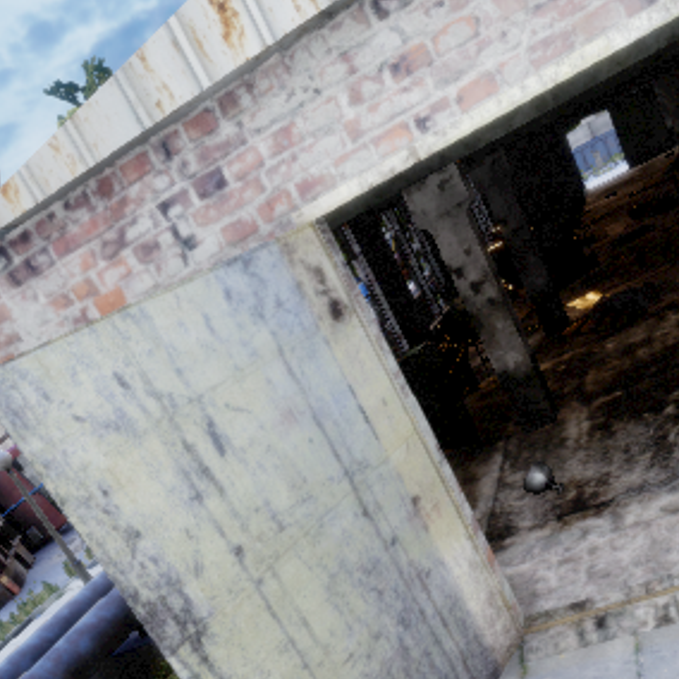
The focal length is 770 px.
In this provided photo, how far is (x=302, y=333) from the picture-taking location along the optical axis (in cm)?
549

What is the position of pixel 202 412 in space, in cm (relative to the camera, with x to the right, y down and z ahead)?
(-81, 47, 470)

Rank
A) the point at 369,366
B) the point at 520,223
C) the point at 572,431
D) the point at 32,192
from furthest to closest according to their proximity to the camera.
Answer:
the point at 520,223 > the point at 572,431 > the point at 32,192 > the point at 369,366

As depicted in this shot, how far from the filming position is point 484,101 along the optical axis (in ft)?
17.8

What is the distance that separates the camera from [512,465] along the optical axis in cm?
1050

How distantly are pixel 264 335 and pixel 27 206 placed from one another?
2347 millimetres

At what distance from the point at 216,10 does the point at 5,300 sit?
3.01m

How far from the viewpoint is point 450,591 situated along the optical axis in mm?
5738

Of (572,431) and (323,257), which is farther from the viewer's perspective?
(572,431)

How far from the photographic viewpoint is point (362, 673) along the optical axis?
4869mm

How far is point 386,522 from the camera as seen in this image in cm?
548

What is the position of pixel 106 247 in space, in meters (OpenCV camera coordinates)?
(-1.80, -0.64, 6.54)

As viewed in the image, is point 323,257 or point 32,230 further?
point 32,230

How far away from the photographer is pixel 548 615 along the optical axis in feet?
21.0

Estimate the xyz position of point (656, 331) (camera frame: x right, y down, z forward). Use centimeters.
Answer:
(556, -10, 1325)

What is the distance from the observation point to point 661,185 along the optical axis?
110ft

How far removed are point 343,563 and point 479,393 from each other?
10638 millimetres

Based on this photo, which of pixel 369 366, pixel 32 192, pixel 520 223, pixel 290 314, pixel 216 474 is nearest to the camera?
pixel 216 474

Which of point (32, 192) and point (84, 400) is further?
point (32, 192)

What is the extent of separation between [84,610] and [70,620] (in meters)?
0.28

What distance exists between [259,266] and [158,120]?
4.27ft

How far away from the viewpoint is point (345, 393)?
560 centimetres

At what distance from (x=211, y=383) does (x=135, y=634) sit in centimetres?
703
